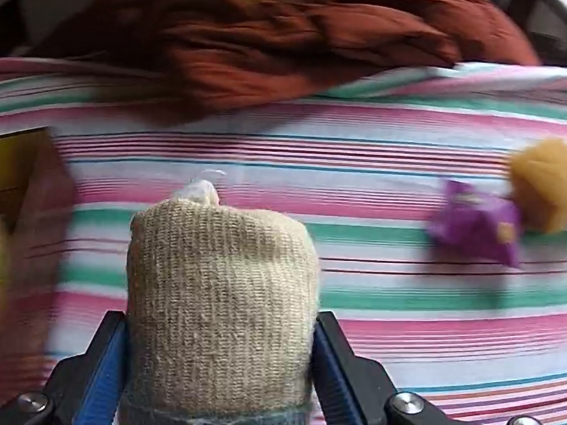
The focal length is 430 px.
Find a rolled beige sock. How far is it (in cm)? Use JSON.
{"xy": [221, 312], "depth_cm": 10.3}
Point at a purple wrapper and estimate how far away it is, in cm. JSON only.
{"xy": [476, 232], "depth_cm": 22.5}
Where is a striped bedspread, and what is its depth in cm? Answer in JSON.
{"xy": [503, 346], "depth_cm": 19.2}
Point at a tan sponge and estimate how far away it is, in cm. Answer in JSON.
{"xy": [552, 184], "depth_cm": 22.5}
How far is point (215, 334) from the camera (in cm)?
10.2
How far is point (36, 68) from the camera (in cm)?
43.6
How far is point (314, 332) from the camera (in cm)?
10.9
